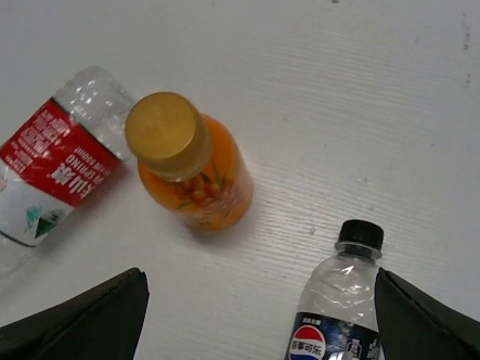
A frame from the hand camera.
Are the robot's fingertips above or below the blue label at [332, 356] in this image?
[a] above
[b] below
a
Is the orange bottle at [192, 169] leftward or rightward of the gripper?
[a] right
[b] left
b
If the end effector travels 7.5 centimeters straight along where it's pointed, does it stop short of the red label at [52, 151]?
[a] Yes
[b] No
a
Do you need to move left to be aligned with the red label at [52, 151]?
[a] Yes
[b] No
a
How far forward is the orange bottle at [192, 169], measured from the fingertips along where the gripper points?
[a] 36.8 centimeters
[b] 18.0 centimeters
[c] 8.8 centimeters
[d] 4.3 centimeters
c
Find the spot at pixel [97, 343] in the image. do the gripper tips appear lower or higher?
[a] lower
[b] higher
b
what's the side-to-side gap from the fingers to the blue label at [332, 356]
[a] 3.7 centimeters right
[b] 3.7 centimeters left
a
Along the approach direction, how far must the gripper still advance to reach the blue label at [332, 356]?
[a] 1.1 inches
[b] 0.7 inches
b
